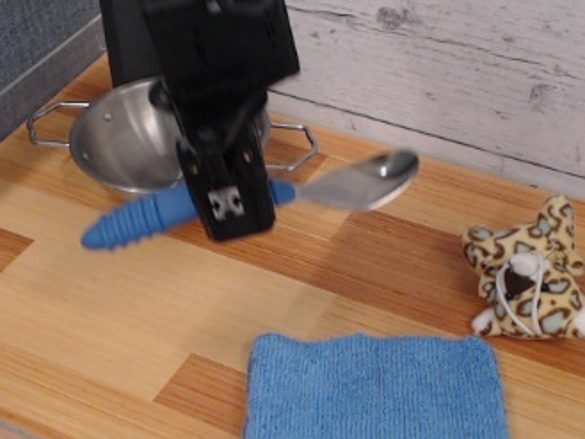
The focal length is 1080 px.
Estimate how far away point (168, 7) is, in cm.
35.4
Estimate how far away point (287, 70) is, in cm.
37.7
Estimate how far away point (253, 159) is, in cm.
38.3
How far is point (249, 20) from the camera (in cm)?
36.2
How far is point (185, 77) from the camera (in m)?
0.372
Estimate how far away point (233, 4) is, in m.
0.357
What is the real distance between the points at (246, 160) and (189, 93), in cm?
3.0
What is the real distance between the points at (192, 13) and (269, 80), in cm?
3.5
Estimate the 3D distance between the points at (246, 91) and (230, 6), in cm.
2.9
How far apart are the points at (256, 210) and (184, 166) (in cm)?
4.0
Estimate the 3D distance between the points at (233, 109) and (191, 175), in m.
0.031
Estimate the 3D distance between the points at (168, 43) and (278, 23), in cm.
3.8
